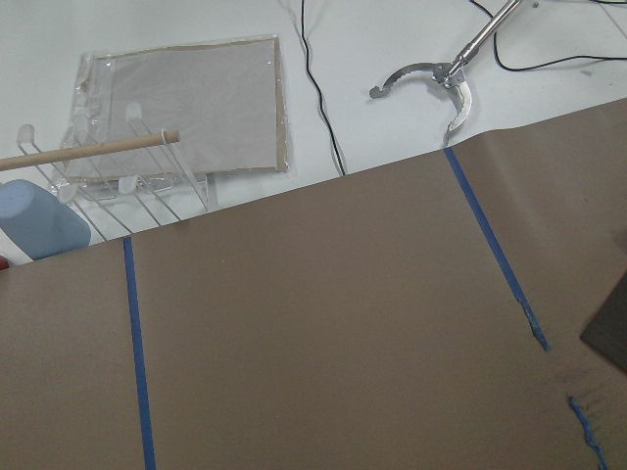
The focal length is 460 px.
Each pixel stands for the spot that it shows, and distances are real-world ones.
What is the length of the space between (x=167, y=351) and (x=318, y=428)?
179 millimetres

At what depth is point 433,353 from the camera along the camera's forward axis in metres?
0.463

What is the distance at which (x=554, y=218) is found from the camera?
512mm

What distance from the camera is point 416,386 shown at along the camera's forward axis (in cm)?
45.1

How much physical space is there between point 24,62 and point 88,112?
7.81 inches

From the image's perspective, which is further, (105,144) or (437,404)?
(105,144)

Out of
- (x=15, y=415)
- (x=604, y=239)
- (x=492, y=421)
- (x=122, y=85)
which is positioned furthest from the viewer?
(x=122, y=85)

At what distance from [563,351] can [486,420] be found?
0.350 ft

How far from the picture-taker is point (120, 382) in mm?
475

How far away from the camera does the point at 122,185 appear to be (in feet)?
1.655

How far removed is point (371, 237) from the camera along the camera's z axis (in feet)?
1.704

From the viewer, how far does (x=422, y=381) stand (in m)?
0.453

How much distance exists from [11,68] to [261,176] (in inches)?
20.77

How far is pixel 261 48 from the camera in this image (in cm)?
77.7

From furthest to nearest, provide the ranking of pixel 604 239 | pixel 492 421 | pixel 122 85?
pixel 122 85
pixel 604 239
pixel 492 421

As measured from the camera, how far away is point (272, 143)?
693 mm

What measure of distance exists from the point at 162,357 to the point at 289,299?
0.147m

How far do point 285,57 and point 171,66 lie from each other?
0.637 feet

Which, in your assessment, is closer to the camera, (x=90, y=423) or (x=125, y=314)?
(x=90, y=423)

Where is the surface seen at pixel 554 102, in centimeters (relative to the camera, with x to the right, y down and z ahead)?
(37.2, -20.9, 70.2)

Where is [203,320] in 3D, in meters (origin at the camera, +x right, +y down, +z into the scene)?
(-0.120, 0.090, 0.495)

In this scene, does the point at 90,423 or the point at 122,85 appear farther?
the point at 122,85

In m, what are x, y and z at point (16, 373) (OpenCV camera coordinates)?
(-0.319, 0.146, 0.486)
